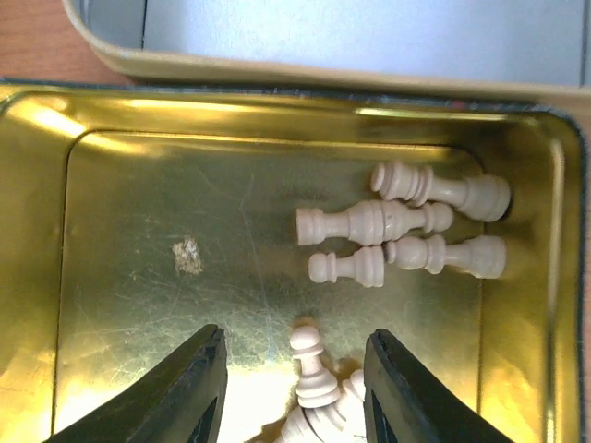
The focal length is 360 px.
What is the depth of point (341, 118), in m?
0.12
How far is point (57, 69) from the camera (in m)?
0.15
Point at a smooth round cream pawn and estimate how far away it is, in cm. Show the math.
Location: (317, 389)
Opposite edges: (300, 327), (321, 405)
Apparent size = sqrt((321 - 300)**2 + (405 - 327)**2) = 81 px
Actual size ~ 2.9 cm
Depth = focal length * actual size / apparent size = 360 * 2.9 / 81 = 12.9 cm
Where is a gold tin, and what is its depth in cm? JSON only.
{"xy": [115, 175], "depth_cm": 14.3}
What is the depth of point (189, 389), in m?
0.07
